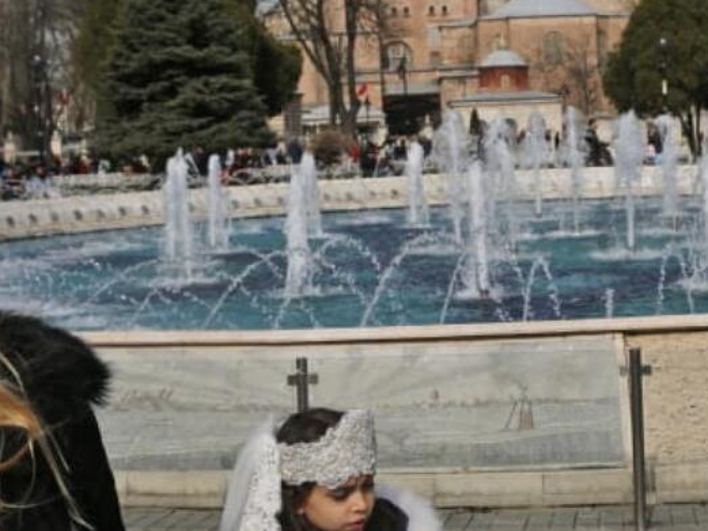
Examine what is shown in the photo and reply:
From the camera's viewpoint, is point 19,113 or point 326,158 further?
point 19,113

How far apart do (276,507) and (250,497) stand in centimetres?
6

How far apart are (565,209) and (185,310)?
14.4 m

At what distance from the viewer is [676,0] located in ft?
175

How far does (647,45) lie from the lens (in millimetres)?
52833

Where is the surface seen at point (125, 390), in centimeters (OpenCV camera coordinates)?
(-105, 57, 699)

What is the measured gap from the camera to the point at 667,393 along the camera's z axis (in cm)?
650

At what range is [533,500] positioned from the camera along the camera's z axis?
681cm

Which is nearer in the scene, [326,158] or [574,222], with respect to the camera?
[574,222]

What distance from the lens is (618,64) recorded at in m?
54.3

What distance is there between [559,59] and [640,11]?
13827mm

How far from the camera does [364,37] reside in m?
76.7

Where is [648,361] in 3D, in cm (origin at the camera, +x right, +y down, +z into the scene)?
(131, 43, 645)

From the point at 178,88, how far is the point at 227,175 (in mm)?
4608

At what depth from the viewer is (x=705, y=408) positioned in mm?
6520

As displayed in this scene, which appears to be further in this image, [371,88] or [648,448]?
[371,88]

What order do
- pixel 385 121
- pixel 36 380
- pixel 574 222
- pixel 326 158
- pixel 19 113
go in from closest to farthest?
pixel 36 380, pixel 574 222, pixel 326 158, pixel 19 113, pixel 385 121

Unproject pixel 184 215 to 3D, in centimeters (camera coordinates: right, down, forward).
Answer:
(-260, -79, 2299)

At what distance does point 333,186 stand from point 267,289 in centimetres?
1342

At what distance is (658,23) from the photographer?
174 feet

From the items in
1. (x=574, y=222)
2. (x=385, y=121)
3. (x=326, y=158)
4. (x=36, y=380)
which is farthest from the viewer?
(x=385, y=121)

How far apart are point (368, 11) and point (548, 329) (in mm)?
56874

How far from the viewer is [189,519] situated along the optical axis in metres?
6.99
